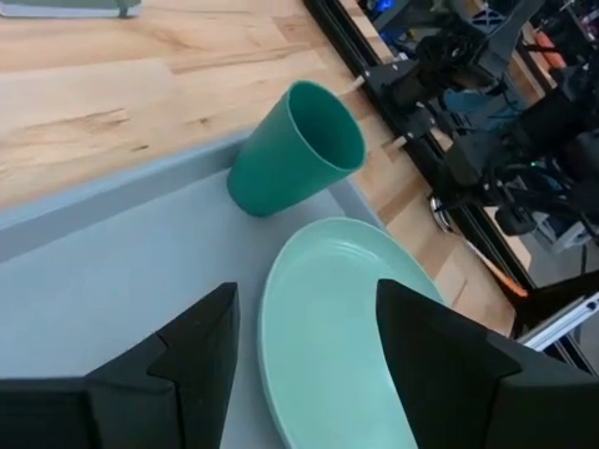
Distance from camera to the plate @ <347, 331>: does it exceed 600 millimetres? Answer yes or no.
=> no
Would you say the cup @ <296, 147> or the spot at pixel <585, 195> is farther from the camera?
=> the spot at pixel <585, 195>
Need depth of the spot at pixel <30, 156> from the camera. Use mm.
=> 253 millimetres
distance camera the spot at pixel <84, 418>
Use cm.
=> 3.4 centimetres
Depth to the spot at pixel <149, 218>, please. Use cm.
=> 28.9 centimetres
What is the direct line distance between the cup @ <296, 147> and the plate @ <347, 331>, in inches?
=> 6.8 inches
